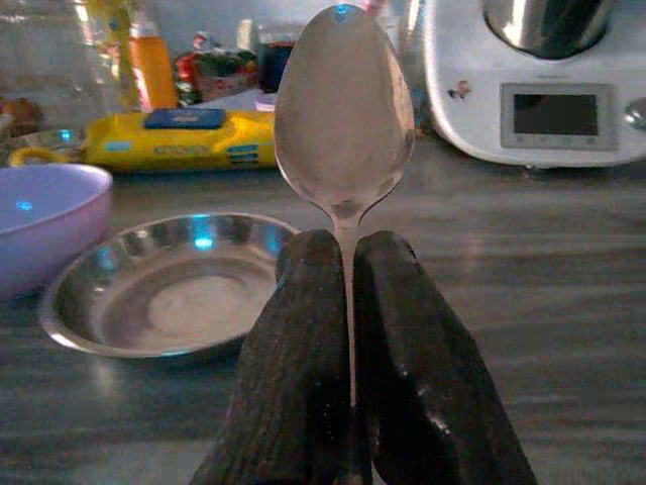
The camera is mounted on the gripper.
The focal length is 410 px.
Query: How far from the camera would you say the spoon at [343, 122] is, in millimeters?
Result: About 118 millimeters.
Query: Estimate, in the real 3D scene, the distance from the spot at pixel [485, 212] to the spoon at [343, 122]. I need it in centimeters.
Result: About 30.0 centimeters.
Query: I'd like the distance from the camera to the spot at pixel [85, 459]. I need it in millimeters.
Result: About 170 millimeters.
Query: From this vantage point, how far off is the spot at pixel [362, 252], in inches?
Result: About 3.7 inches.
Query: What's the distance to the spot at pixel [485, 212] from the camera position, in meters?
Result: About 0.380 meters.
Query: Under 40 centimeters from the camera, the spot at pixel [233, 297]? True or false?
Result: True.
